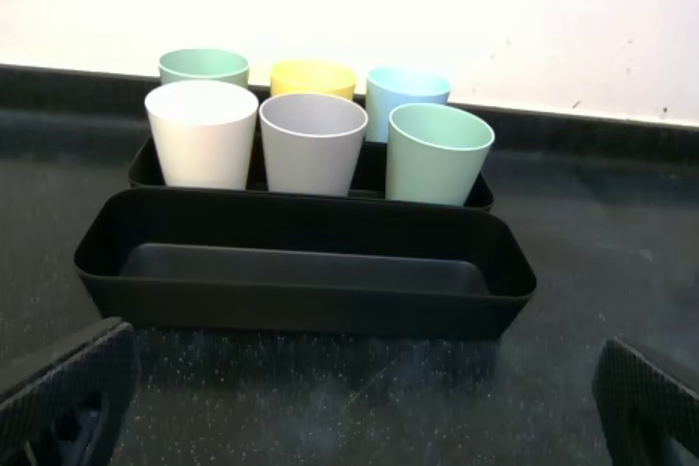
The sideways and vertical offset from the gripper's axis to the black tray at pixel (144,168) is 15.7 centimeters to the left and 5.4 centimeters down.
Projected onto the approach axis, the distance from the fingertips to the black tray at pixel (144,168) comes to 24.3 centimeters.
